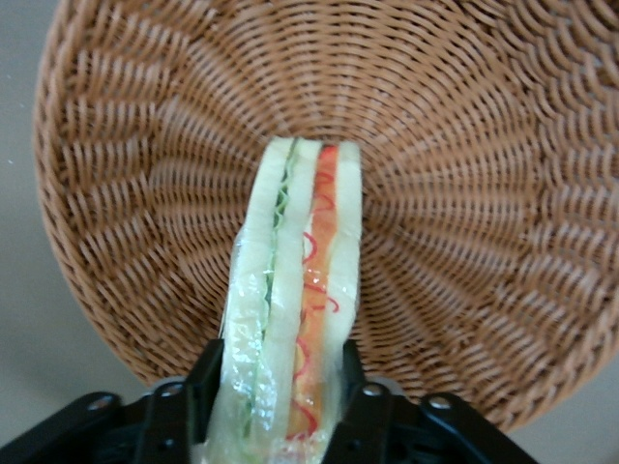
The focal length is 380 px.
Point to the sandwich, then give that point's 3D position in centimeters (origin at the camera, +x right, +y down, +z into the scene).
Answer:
(295, 309), at (-0.6, 2.8, 14.4)

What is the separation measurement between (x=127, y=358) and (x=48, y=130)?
0.12 m

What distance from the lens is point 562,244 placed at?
18.9 centimetres

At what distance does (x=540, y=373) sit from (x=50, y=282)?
1.018 ft

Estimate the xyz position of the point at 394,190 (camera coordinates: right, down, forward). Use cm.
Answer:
(4.5, -2.5, 20.5)

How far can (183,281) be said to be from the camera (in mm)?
236

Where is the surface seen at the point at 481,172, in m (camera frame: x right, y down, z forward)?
(0.088, -0.034, 0.194)

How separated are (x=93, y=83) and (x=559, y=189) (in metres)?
0.24

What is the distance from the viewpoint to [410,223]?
0.21 metres

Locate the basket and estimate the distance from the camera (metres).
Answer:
(464,192), 0.198 metres

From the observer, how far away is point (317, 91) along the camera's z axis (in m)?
0.19

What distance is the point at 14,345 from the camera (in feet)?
0.93

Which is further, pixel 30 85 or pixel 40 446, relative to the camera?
pixel 30 85

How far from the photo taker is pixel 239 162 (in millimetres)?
208

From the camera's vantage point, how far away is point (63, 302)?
267mm

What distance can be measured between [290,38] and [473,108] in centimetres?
9.8

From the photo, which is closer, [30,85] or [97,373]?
[30,85]

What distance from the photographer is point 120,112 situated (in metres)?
0.20

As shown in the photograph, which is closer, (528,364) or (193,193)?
(528,364)
